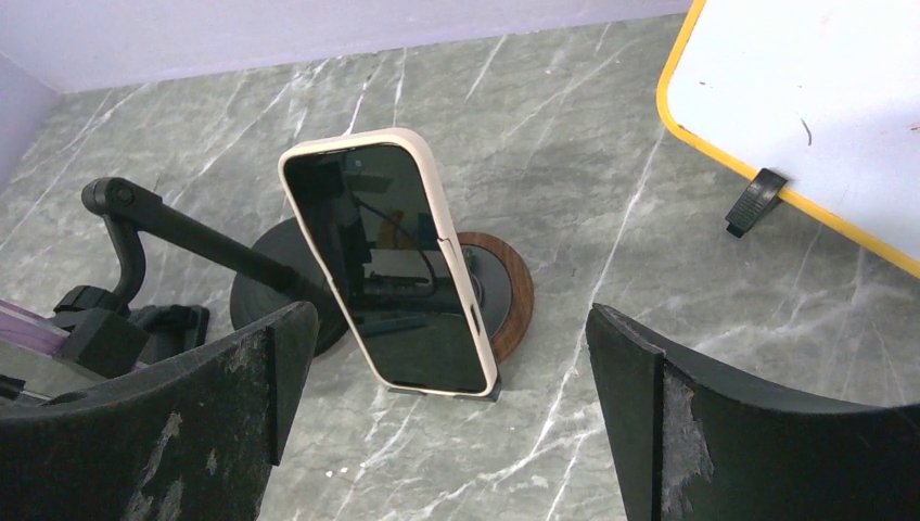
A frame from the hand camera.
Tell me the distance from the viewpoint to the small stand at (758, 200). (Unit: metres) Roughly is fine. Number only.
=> 0.23
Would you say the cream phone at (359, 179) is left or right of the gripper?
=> left
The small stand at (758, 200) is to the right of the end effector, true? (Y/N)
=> Y.
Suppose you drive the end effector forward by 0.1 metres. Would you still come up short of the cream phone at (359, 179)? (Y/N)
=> N.
